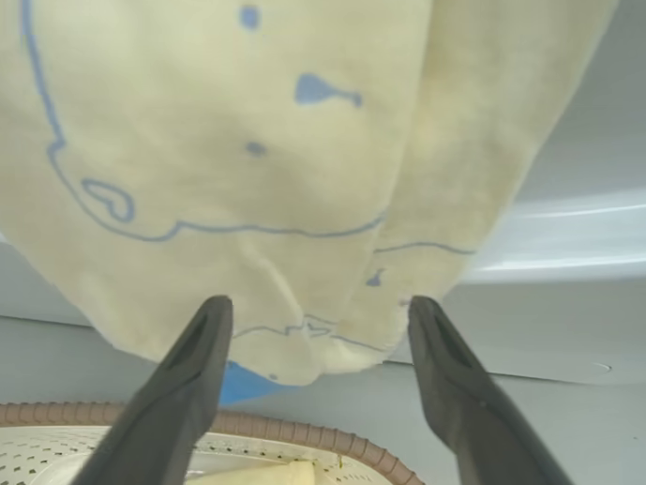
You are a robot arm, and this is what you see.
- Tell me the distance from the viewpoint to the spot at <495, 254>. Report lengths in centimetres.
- Approximately 13.6 cm
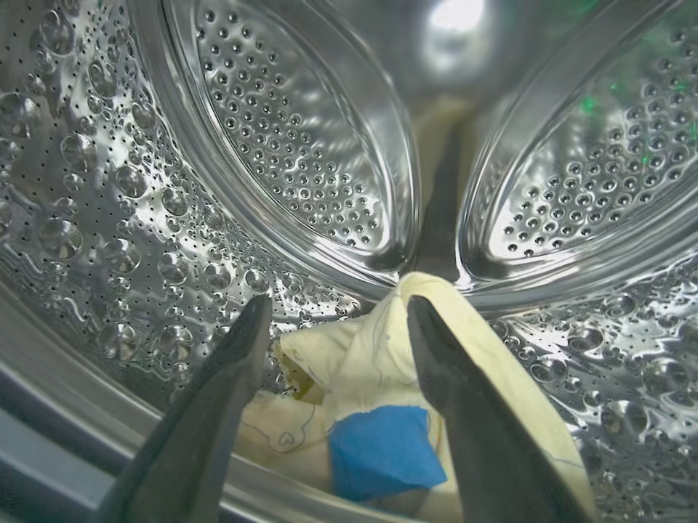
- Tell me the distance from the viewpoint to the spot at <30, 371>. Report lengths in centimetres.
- Approximately 12.6 cm
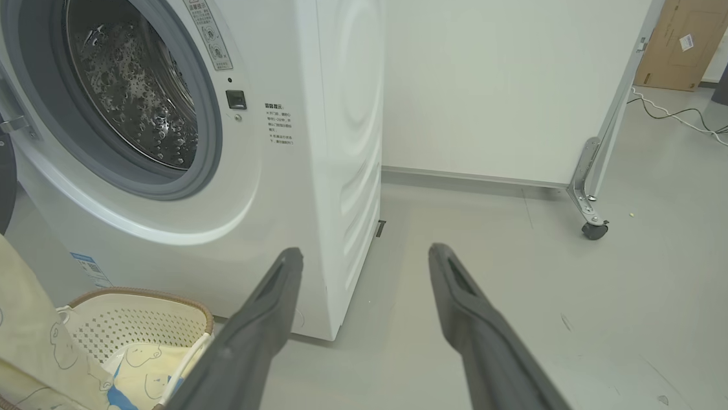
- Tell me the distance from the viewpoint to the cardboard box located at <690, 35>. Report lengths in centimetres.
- Approximately 177.0 cm
